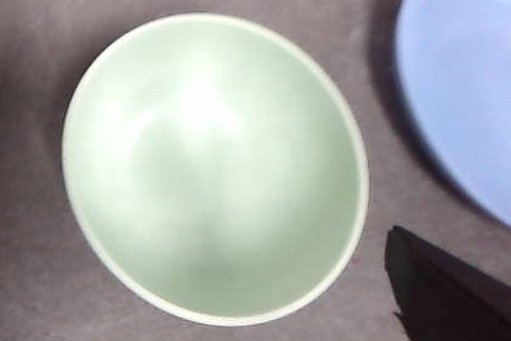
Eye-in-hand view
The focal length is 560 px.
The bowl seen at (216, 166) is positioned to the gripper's right.
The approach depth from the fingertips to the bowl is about 6.3 in.
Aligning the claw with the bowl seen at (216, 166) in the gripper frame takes 0.7 in right and 2.3 in down.
